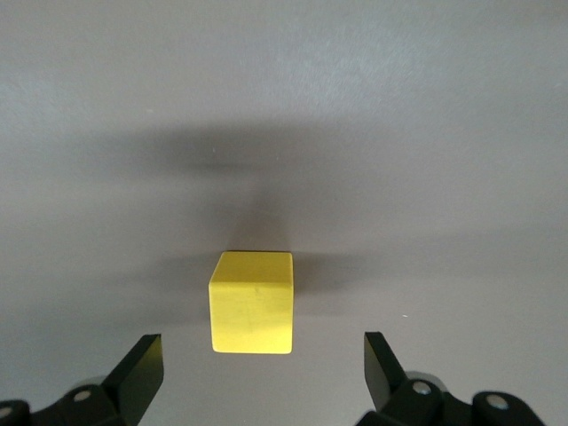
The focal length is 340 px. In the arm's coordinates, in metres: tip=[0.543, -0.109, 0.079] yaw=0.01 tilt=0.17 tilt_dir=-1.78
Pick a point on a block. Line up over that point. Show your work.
Block: pixel (251, 301)
Where the gripper would land: (269, 298)
Error right in the picture ≈ -0.011 m
Error up in the picture ≈ -0.003 m
Picture right, in the arm's axes = (cos(yaw), sin(yaw)) = (cos(0.01), sin(0.01)) = (1.000, 0.010)
Picture up, in the arm's axes = (-sin(yaw), cos(yaw)) = (-0.010, 1.000)
Move = error right × picture right + error up × picture up = -0.011 × (1.000, 0.010) + (-0.003) × (-0.010, 1.000) = (-0.011, -0.003) m
New position = tip + move = (0.543, -0.109) + (-0.011, -0.003) = (0.532, -0.112) m
Length of the move = √((-0.011)² + (-0.003)²) = 0.011 m
Lined up before moving (within 0.02 m)? 0.011 < 0.02, so yes
